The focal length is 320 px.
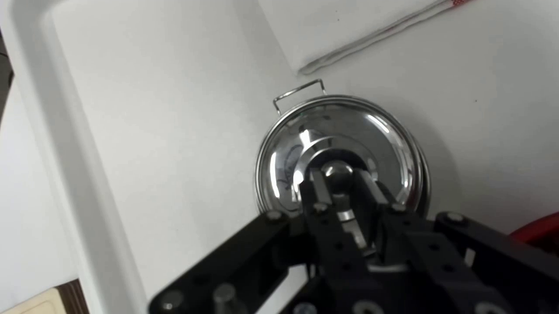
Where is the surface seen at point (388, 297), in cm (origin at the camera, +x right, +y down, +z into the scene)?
(2.5, 3.3, 7.5)

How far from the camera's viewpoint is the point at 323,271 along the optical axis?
8.9cm

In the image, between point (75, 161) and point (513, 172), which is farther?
point (75, 161)

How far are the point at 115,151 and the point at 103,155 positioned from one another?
0.43 inches

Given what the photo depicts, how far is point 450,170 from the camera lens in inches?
8.45

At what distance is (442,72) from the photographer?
0.721 ft

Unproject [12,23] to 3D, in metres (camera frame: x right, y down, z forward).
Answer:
(-0.206, -0.103, 0.247)

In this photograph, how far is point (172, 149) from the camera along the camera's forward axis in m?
0.245

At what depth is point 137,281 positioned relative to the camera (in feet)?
0.788

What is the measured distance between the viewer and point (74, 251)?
223 millimetres

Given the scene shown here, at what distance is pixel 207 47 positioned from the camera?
0.811 ft

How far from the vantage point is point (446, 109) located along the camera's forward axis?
0.218 meters

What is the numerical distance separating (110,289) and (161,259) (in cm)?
3.8

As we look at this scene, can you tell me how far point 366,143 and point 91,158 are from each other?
21.1 cm

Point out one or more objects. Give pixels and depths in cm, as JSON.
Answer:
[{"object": "silver lid", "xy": [336, 139], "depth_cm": 19.0}]

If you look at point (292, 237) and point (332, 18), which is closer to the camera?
point (292, 237)

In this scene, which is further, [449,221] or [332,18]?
[332,18]

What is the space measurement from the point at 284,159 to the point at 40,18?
24.2 centimetres
